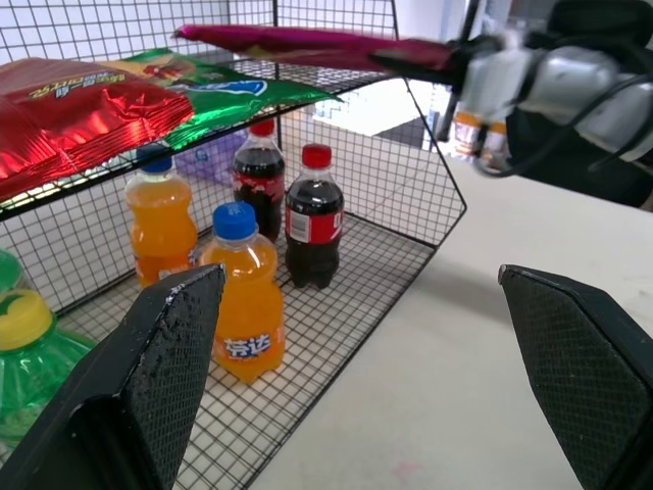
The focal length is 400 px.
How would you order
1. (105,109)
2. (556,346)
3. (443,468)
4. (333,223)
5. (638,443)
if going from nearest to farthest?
(638,443), (556,346), (105,109), (443,468), (333,223)

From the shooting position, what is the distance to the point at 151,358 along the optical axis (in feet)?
0.208

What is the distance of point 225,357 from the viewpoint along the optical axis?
0.313 m

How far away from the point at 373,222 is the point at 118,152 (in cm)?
39.9

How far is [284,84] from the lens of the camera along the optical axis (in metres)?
0.270

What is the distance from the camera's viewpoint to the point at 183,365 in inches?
2.92

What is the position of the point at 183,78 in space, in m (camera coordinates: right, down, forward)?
(-0.099, -0.117, 0.277)

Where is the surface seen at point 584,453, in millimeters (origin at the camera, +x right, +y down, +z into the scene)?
(45, 37, 70)

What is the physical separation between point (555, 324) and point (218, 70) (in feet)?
0.936

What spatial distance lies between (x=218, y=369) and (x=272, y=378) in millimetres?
47

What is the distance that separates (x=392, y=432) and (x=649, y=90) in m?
0.309

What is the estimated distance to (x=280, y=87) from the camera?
263 millimetres

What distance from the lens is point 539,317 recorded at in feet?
0.279

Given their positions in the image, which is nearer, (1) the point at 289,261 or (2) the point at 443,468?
(2) the point at 443,468

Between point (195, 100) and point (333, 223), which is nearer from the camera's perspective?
point (195, 100)

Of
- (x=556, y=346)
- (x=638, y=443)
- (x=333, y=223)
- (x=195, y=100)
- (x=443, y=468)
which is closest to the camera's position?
(x=638, y=443)

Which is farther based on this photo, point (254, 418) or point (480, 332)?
point (480, 332)

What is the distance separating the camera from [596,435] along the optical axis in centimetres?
6.7

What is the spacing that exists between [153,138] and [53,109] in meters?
0.039

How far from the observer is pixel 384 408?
0.322m

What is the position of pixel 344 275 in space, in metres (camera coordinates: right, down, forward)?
(0.020, 0.032, 0.453)

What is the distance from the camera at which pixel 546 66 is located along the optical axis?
0.285 m

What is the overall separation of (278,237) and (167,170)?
0.181 meters
